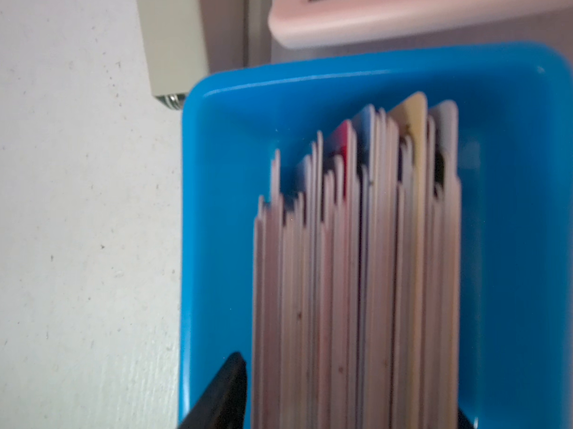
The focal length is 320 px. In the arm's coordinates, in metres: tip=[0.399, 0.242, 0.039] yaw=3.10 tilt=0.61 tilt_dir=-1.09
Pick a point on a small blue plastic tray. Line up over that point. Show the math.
Small blue plastic tray: pixel (252, 112)
Spot straight below the gripper: (334, 337)
Gap right in the image ≈ -0.018 m
Gap up in the image ≈ 0.072 m
Image right, in the arm's axes = (cos(yaw), sin(yaw)) = (cos(3.10), sin(3.10)) = (-0.999, 0.042)
Image up, in the arm's axes = (-sin(yaw), cos(yaw)) = (-0.042, -0.999)
Move = gap right × image right + gap up × image up = -0.018 × (-0.999, 0.042) + 0.072 × (-0.042, -0.999) = (0.015, -0.073) m
Target = tip + move = (0.399, 0.242) + (0.015, -0.073) = (0.414, 0.169) m
Length of the move = √(0.015² + (-0.073)²) = 0.075 m
Lined up before the move (within 0.02 m)? 0.075 ≥ 0.02, so no
